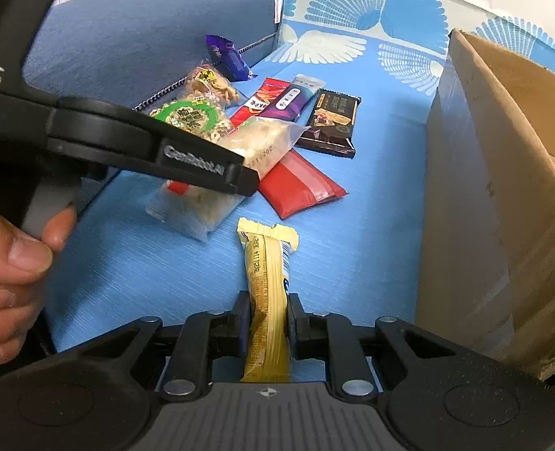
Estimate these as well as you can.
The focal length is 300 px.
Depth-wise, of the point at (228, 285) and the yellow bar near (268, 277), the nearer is the yellow bar near (268, 277).
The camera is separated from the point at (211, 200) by 0.195 metres.
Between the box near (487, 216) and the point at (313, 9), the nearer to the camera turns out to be the box near (487, 216).
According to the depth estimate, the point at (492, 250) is 0.092 metres from the camera.
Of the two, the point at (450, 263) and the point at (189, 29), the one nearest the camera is the point at (450, 263).
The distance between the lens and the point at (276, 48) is 0.507 metres.
